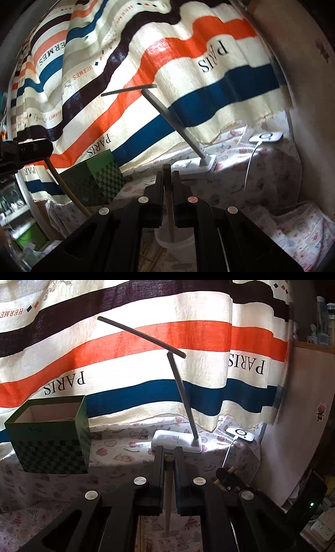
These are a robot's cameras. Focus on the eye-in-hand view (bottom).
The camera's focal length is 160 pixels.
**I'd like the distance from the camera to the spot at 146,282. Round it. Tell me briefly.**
Measured from the camera, the spot at 146,282 is 26 centimetres away.

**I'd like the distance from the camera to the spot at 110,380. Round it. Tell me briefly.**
Measured from the camera, the spot at 110,380 is 37 centimetres away.

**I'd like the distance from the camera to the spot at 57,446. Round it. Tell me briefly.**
Measured from the camera, the spot at 57,446 is 24 centimetres away.

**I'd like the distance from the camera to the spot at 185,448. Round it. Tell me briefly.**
Measured from the camera, the spot at 185,448 is 38 centimetres away.

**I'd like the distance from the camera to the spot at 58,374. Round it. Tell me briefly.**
Measured from the camera, the spot at 58,374 is 31 centimetres away.

